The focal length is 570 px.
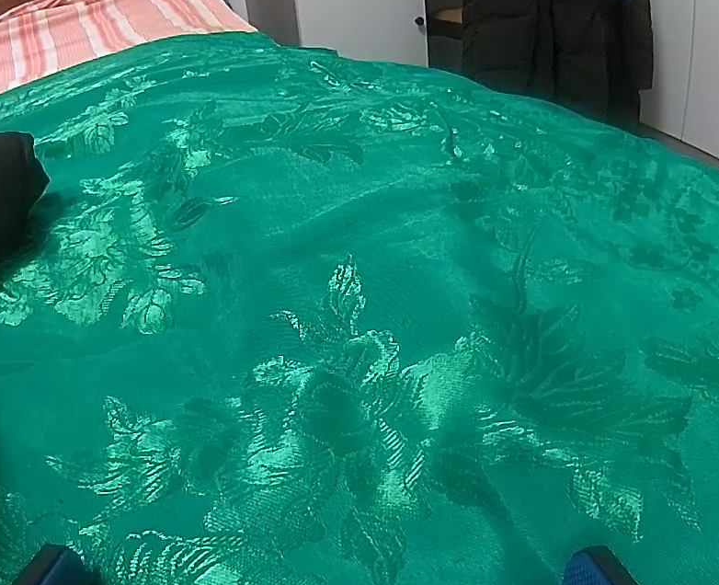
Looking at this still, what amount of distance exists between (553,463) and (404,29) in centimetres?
164.9

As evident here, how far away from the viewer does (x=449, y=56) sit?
1.561m

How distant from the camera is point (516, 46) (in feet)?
4.232

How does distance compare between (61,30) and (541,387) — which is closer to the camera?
(541,387)

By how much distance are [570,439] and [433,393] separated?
32mm

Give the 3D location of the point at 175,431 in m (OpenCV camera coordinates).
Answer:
(-0.042, 0.031, 0.123)

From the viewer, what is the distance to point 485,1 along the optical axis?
4.154 feet

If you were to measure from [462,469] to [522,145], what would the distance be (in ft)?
0.535

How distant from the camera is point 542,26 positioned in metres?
1.267

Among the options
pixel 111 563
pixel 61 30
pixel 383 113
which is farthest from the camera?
pixel 61 30

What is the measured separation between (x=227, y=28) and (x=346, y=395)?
3.930ft

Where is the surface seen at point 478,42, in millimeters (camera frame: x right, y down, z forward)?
(303, -640, 1328)

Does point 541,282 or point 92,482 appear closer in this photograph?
point 92,482

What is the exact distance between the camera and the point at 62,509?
0.105 metres

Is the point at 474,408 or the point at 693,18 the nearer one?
the point at 474,408

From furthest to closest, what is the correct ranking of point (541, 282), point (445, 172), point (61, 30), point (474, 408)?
1. point (61, 30)
2. point (445, 172)
3. point (541, 282)
4. point (474, 408)

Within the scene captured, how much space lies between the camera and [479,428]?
0.117 metres

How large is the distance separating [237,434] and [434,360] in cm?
4.9

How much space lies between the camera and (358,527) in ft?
0.332

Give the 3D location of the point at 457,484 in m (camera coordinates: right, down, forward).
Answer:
(0.020, 0.037, 0.107)

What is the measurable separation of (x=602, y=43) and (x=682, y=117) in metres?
0.530

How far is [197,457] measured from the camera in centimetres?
11.7

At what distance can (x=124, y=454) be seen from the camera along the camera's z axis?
11.7cm
